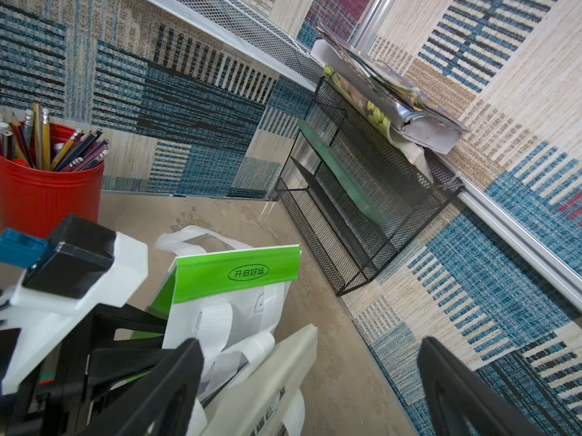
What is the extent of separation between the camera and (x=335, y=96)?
19.03 inches

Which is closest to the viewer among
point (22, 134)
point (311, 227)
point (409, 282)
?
point (22, 134)

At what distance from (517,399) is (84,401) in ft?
1.939

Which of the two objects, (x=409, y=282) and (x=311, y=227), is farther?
(x=311, y=227)

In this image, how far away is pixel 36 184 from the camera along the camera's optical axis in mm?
320

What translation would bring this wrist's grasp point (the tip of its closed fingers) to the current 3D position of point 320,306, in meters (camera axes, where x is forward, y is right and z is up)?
(0.502, 0.066, -0.152)

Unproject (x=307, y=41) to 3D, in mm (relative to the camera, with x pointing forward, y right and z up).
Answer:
(553, 41, 374)

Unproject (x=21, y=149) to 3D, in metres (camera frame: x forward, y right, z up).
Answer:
(0.337, -0.338, 0.080)

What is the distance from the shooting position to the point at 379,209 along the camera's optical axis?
0.561 meters

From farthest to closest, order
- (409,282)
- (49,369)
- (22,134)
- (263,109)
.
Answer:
(263,109)
(409,282)
(22,134)
(49,369)

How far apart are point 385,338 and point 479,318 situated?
0.208m

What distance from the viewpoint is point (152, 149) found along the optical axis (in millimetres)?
569

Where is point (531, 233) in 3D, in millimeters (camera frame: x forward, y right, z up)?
(370, 394, -23)

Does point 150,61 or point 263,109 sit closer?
point 150,61

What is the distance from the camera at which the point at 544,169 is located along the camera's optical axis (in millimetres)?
354

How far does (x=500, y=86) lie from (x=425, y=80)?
136 millimetres

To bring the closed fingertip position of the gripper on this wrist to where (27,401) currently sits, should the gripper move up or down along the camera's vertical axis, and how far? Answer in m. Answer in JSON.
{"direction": "down", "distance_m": 0.047}

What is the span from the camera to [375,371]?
54.1 centimetres

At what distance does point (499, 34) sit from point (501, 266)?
374 millimetres

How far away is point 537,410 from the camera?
371mm

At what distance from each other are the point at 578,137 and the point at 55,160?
2.490ft

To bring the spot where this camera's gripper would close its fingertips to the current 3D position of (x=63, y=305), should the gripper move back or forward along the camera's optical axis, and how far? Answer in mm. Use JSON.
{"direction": "forward", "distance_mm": 47}

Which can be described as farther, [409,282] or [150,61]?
[409,282]

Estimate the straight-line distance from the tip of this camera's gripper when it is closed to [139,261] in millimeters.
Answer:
119

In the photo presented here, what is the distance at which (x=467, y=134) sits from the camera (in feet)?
1.414

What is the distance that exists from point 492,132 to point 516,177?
0.277 feet

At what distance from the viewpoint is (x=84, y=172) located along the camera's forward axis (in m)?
0.342
